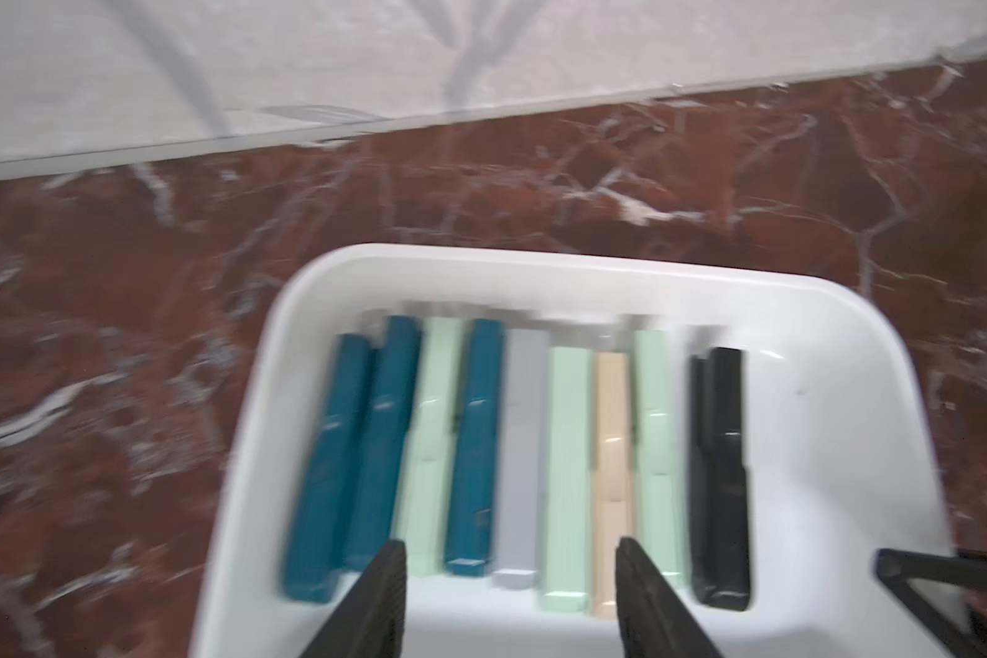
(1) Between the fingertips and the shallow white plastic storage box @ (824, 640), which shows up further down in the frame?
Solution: The shallow white plastic storage box @ (824, 640).
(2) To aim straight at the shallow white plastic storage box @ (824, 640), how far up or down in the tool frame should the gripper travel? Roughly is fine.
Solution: 19 cm down.
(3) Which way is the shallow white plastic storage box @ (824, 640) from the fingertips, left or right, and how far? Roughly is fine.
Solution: 19 cm right.
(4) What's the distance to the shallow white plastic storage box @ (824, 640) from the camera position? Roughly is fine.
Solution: Roughly 25 cm.
